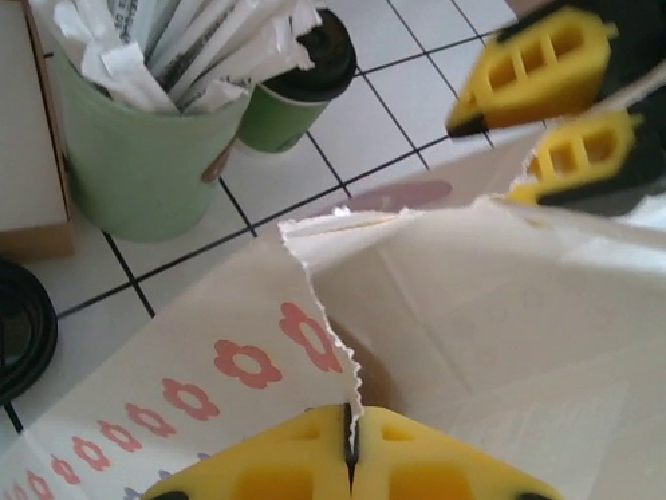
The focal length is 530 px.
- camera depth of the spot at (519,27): 18.0 cm.
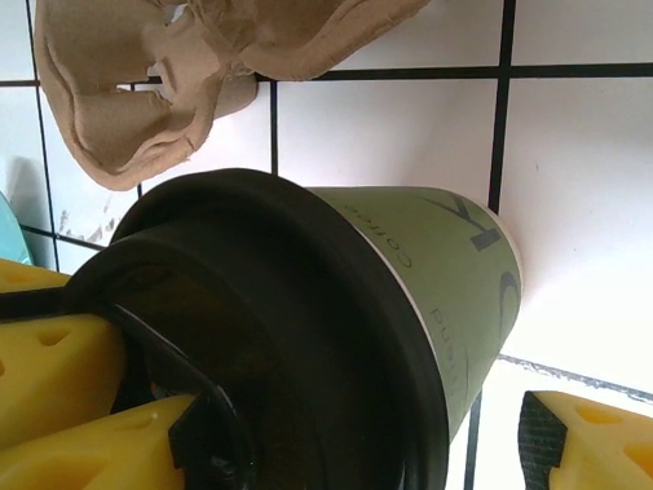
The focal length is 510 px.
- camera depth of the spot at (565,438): 7.2 cm.
